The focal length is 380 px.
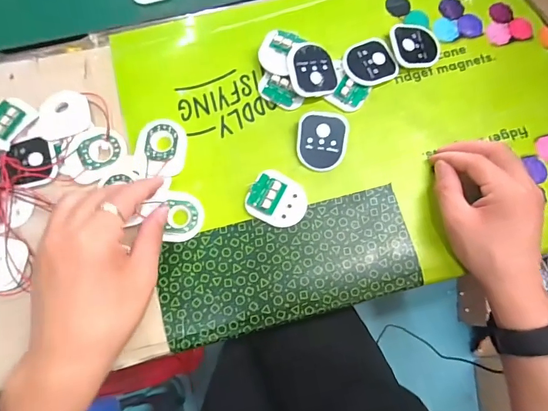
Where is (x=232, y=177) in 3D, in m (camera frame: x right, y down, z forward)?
(-0.042, -0.028, 0.380)

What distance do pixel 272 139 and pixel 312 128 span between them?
0.144 feet

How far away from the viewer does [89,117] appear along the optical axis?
0.38 metres

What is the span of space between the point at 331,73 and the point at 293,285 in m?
0.22

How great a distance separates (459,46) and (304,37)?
0.568 feet

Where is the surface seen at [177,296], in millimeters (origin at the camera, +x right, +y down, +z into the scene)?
(-90, 85, 351)

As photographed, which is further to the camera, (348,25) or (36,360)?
(348,25)

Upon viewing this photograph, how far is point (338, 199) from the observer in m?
0.38

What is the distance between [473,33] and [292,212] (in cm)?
29.3

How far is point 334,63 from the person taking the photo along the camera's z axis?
0.41 m

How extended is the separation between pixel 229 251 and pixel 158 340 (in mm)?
104

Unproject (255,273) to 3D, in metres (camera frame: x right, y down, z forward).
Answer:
(-0.018, 0.065, 0.358)

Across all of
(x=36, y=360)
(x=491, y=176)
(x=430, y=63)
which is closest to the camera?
(x=36, y=360)

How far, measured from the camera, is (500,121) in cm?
40.4

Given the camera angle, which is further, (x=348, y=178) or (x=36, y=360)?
(x=348, y=178)

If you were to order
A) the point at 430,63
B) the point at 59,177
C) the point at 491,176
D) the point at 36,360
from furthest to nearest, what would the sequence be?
the point at 430,63
the point at 59,177
the point at 491,176
the point at 36,360

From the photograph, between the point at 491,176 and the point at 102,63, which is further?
the point at 102,63

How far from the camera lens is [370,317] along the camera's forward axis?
1.08 metres

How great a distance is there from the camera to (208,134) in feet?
1.27

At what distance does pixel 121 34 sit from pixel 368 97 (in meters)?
0.28

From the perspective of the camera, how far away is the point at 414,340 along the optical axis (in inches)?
42.13

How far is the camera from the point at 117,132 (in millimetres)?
378

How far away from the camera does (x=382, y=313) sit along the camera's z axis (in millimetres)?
1067
